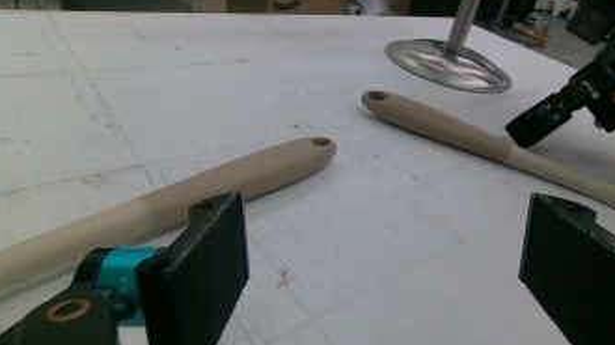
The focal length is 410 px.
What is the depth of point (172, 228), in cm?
18.1
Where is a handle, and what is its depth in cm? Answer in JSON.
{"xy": [258, 174], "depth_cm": 20.6}
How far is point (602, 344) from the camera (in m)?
0.075
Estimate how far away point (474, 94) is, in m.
0.421
